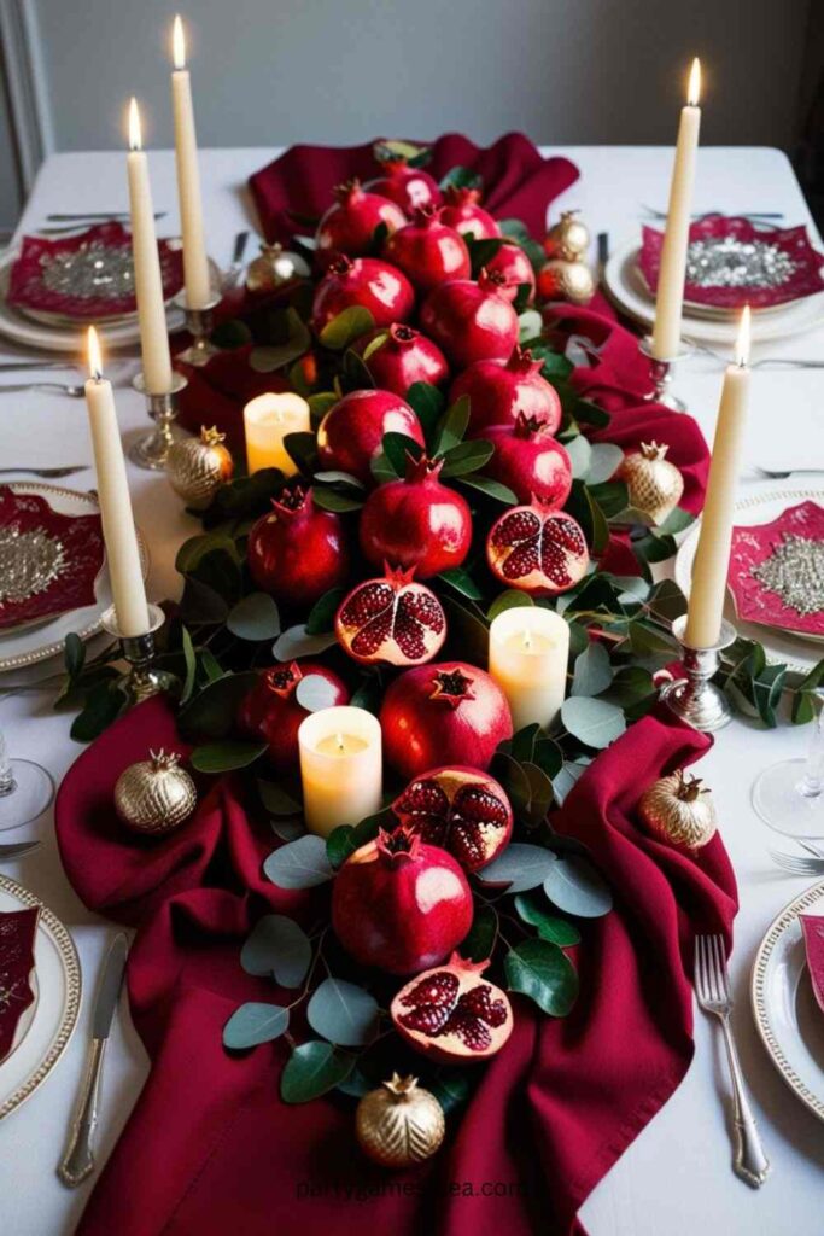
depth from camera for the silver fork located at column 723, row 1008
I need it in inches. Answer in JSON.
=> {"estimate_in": 55.1}
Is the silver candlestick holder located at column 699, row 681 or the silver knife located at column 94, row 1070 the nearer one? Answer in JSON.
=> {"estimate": "silver knife"}
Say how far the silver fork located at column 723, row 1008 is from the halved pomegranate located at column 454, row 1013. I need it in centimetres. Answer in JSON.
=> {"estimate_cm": 18.5}
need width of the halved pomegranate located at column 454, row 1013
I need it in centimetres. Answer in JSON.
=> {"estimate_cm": 7.6}
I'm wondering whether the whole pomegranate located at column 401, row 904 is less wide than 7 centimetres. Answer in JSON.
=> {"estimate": false}
